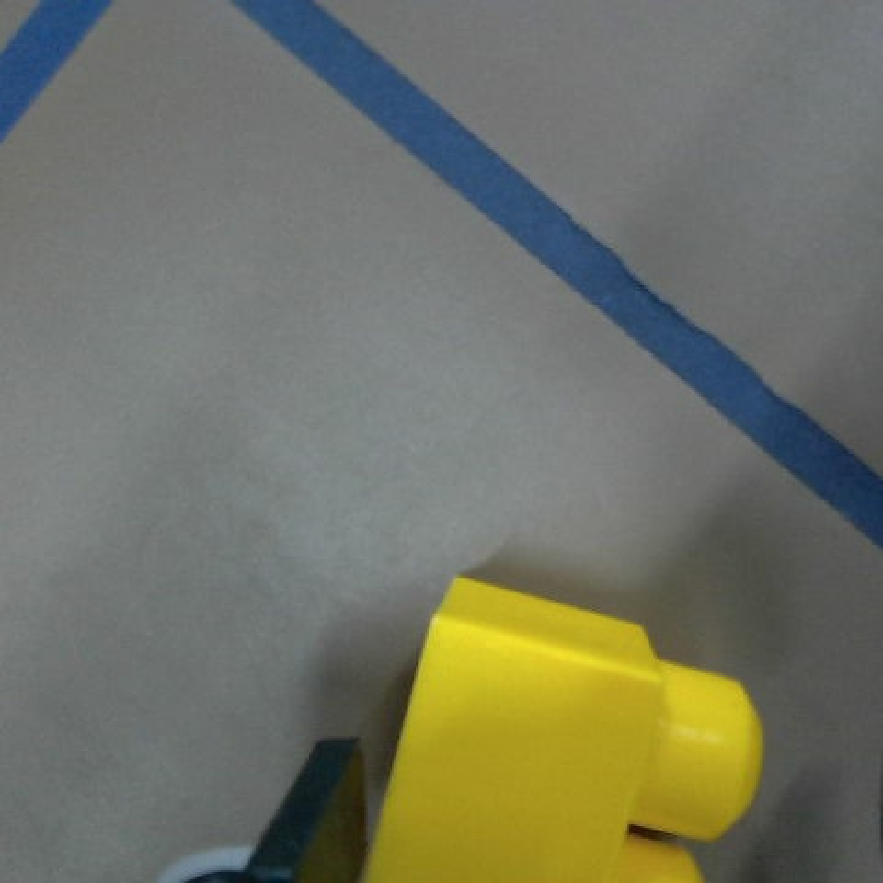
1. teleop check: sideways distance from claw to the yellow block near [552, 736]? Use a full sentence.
Seen from the wrist camera, the yellow block near [552, 736] is offset from the fingertips by 0.014 m left.
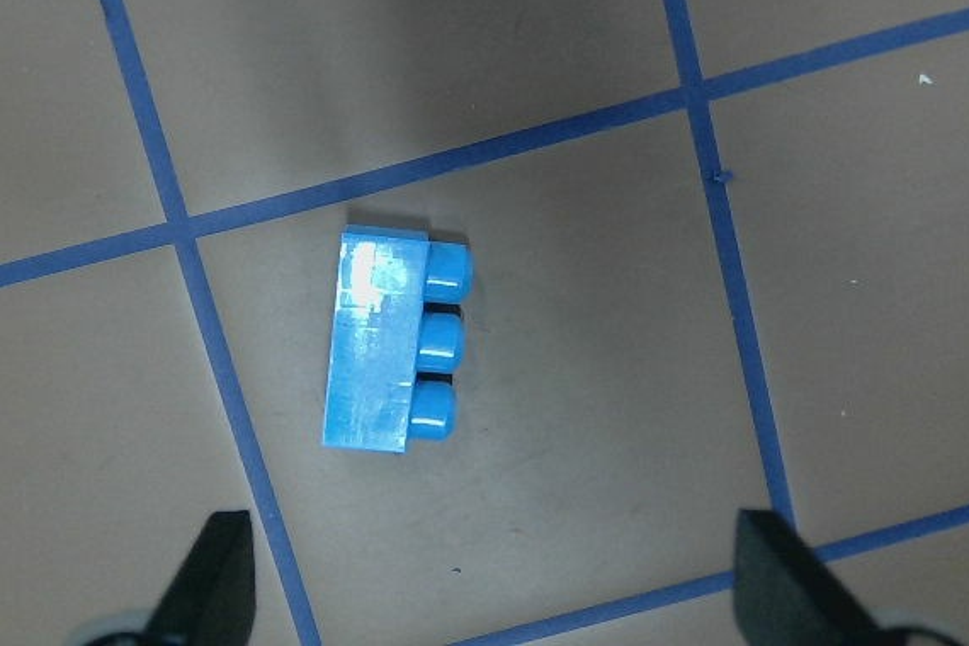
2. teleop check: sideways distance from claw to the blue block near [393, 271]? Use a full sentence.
Seen from the wrist camera, the blue block near [393, 271] is offset from the fingertips by 0.033 m left.
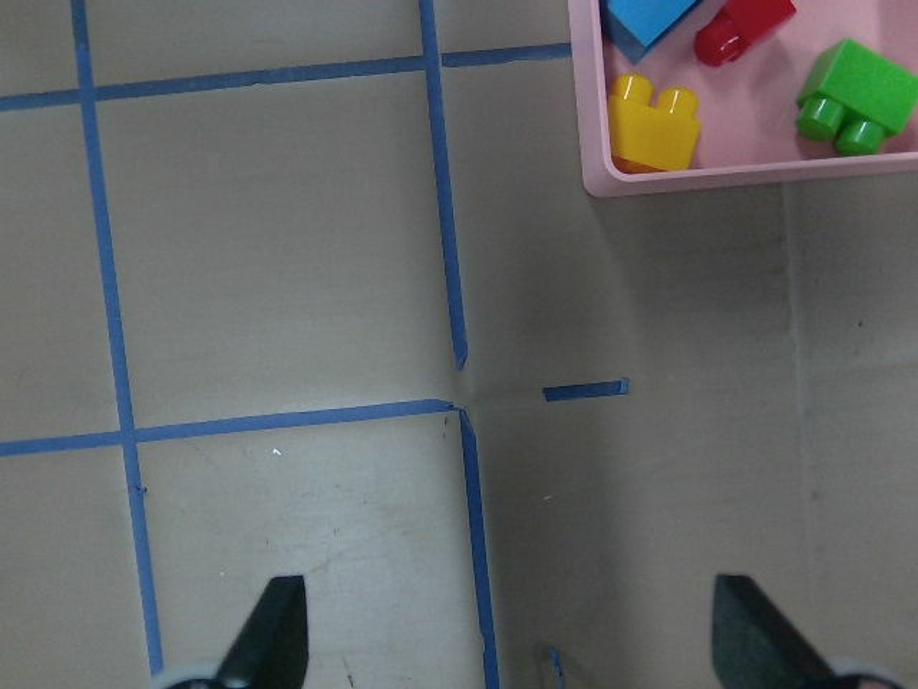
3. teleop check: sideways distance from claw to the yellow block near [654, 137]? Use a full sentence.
Seen from the wrist camera, the yellow block near [654, 137] is offset from the fingertips by 0.110 m right.
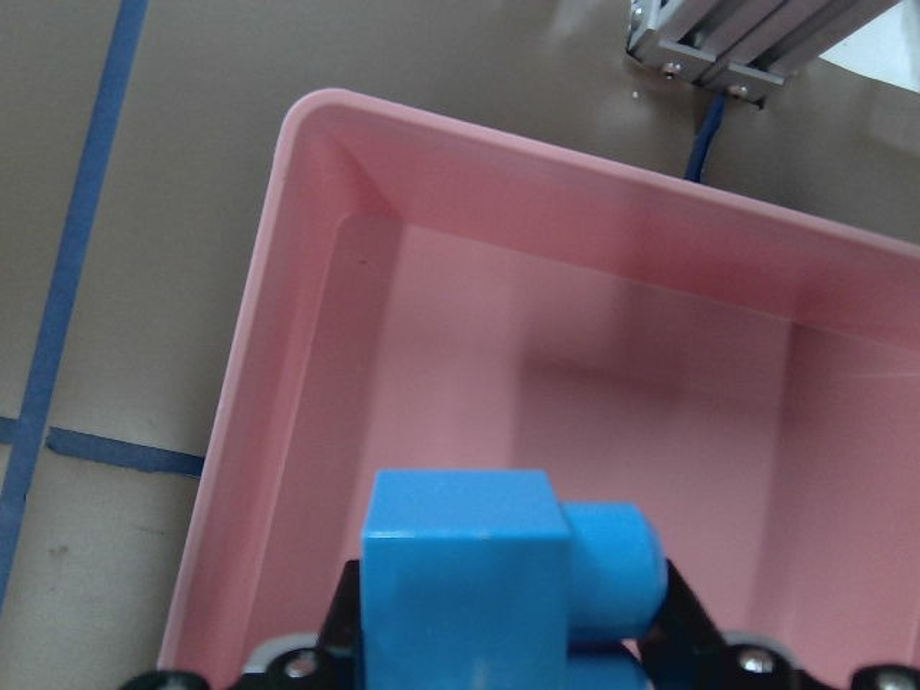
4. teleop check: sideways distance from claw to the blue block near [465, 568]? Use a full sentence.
Seen from the wrist camera, the blue block near [465, 568] is offset from the fingertips by 0.012 m left.
